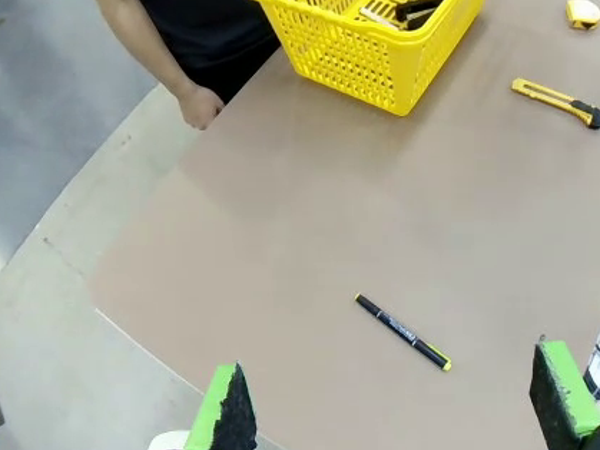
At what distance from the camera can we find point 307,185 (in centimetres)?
67.2

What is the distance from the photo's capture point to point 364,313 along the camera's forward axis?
0.584 m

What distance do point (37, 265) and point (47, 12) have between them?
163.4 centimetres

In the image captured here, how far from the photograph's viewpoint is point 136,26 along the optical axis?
31.76 inches

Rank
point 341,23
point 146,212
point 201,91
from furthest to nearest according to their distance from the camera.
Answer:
point 201,91 > point 146,212 > point 341,23

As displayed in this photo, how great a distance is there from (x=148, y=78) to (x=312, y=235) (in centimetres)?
175.4

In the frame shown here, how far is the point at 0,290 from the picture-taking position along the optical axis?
173.3cm

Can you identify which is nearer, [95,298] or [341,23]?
[341,23]

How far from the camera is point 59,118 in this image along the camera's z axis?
2.105 metres

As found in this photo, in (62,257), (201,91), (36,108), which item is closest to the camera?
(201,91)

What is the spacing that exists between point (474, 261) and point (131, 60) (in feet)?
6.702

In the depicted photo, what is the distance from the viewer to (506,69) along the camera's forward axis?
2.330 ft

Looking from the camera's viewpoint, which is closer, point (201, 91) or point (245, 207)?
point (245, 207)

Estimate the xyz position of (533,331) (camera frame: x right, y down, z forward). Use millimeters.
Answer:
(262, 124, 538)

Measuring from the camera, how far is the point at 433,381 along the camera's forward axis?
0.535 m

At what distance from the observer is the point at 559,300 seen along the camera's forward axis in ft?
1.798

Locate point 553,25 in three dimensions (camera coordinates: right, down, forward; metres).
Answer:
(0.414, -0.331, 0.741)

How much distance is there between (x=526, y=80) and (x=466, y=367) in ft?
1.417

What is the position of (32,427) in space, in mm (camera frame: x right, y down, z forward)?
(-892, 663, 1464)

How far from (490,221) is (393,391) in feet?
0.787

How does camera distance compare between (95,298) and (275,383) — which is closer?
(275,383)

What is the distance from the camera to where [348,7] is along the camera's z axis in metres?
0.797

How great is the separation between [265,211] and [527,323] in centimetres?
35.0
